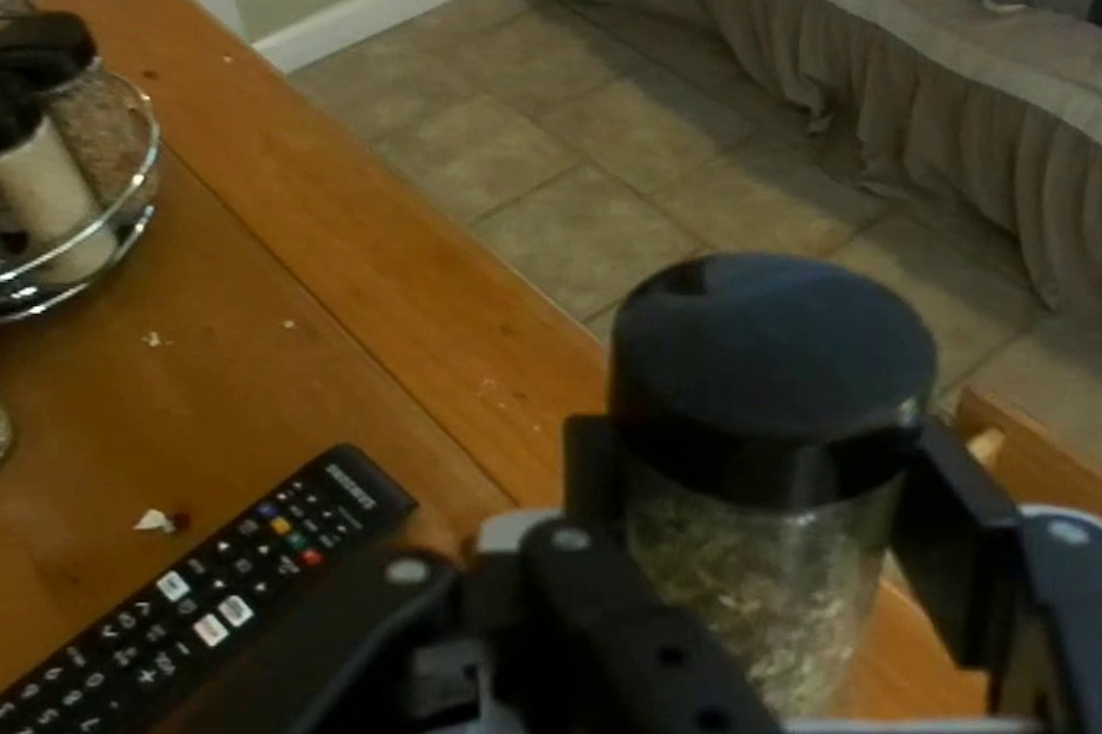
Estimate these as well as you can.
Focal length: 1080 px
- If the frame were rotated by one half-turn, where would the cap near [774, 352] sit relative to the black remote, right or left?
- Left
- Rejecting the object shown lower in the frame, which of the black remote or the cap near [774, 352] would be chosen?
- The cap
- If this photo were flipped upside down, would the black remote appear below the cap near [774, 352]?
- No
- If a depth cutoff kept only the closer of the black remote and the cap near [774, 352], would the black remote be kept?
- No
- If the picture were rotated 90 degrees clockwise, would the cap near [774, 352] appear above or below the black remote?
- Below
- Which statement about distance from the camera is false: the black remote is nearer or the cap near [774, 352] is nearer?
- The black remote is nearer
